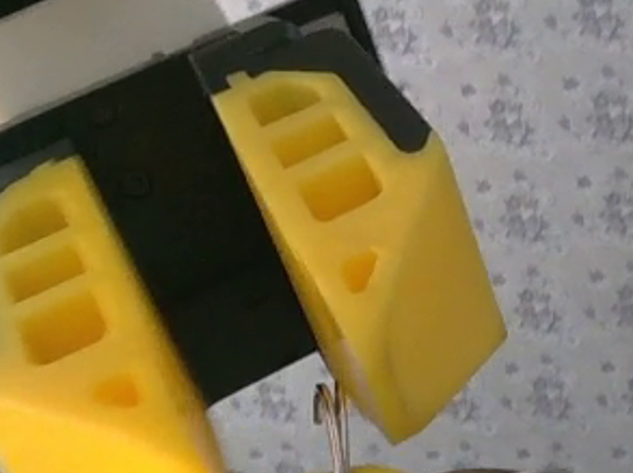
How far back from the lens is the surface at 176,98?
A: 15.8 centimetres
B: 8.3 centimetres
A: 15.8 centimetres
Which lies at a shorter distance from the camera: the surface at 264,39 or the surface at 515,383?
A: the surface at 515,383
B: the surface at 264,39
B: the surface at 264,39
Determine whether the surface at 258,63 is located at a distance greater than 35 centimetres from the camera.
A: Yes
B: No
B: No
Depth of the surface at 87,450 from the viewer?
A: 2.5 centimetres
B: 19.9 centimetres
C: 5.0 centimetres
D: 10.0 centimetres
D: 10.0 centimetres
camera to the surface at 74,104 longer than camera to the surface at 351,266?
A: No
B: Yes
B: Yes
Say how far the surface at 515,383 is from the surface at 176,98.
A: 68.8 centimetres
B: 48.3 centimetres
A: 68.8 centimetres
